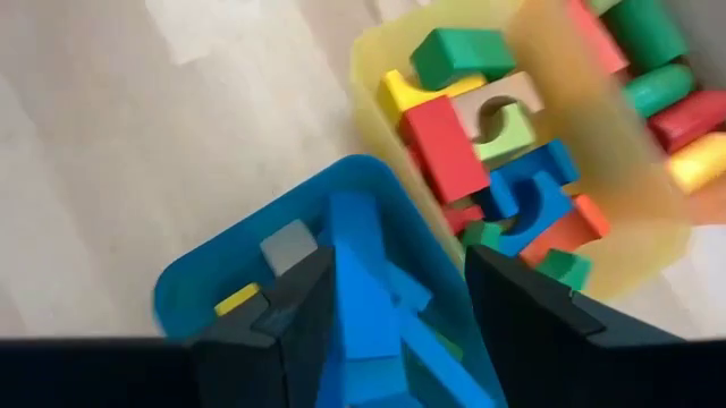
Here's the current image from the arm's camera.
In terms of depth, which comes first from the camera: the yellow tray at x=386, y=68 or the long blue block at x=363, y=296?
The long blue block.

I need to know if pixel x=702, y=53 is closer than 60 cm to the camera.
Yes.

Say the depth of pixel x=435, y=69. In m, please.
0.223 m.

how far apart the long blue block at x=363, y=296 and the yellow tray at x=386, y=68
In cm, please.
13.8 cm.

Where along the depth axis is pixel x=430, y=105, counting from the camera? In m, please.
0.218 m.

